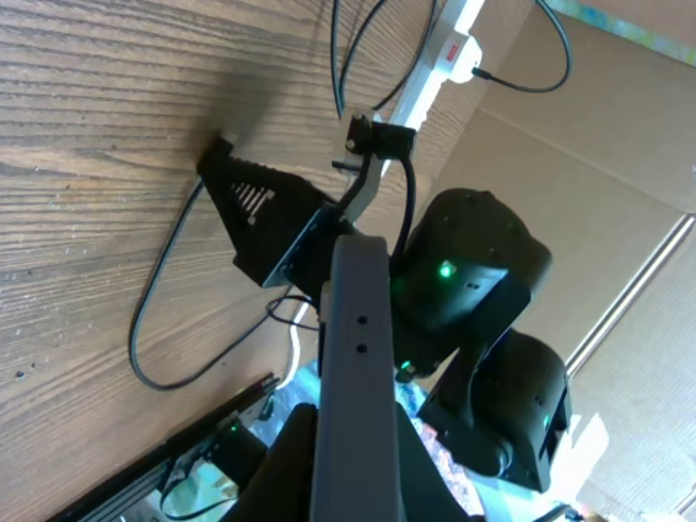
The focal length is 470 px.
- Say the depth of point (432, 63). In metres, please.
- 0.562 m
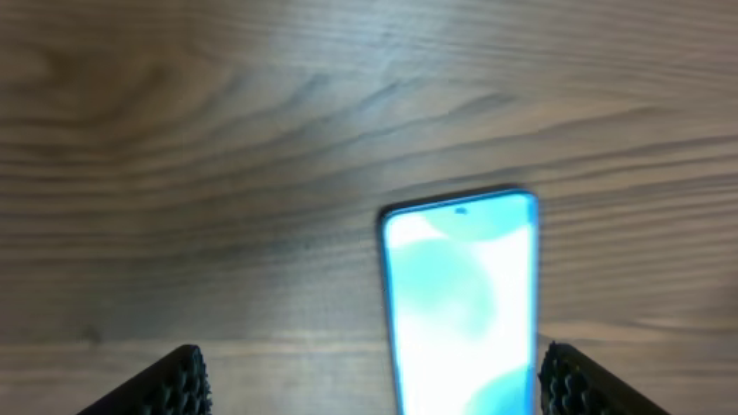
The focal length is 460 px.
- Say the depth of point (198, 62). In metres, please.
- 0.176 m
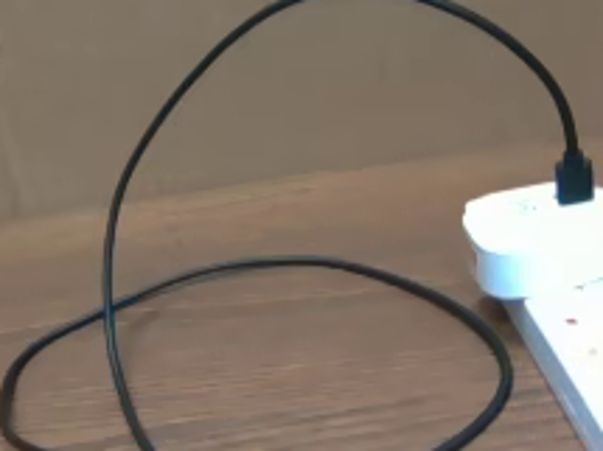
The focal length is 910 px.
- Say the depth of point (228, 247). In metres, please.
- 0.556 m
